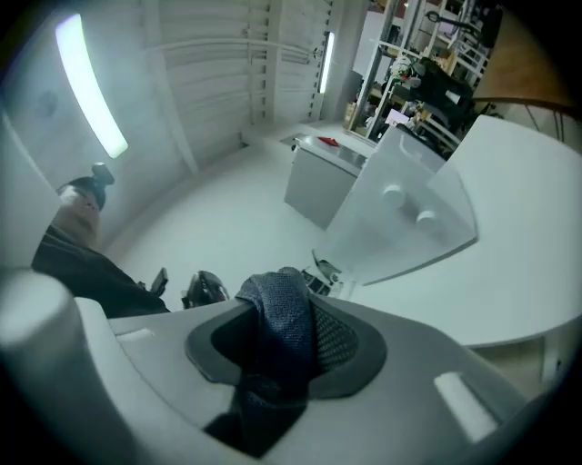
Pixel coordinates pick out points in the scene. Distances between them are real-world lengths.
From the spot at (x=267, y=142) to the spot at (x=317, y=230) it is 137 cm.
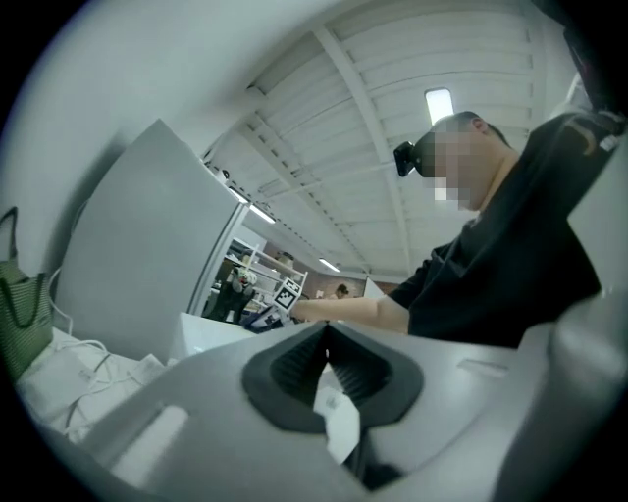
From the spot at (x=309, y=206) to the spot at (x=305, y=120) it is 146 cm.
